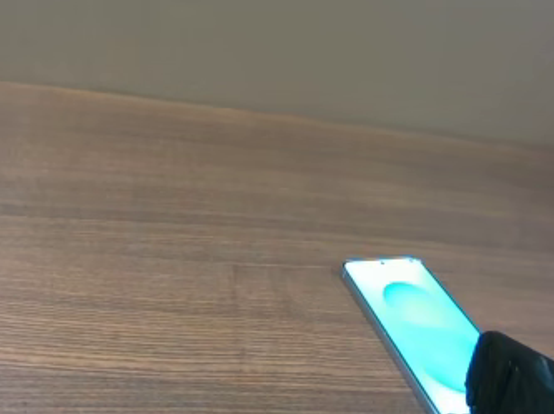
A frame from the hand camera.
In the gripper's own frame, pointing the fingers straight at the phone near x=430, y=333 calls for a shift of 14.1 centimeters right and 17.8 centimeters down.
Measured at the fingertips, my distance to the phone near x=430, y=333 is 30.1 centimeters.
